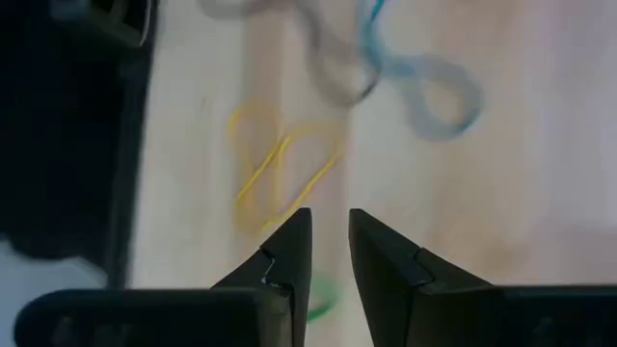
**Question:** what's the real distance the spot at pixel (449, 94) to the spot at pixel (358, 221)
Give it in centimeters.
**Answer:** 11 centimeters

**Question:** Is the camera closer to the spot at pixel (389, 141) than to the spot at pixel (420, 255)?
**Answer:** No

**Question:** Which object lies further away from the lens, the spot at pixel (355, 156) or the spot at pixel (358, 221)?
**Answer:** The spot at pixel (355, 156)

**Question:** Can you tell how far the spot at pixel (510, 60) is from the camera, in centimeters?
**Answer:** 17 centimeters

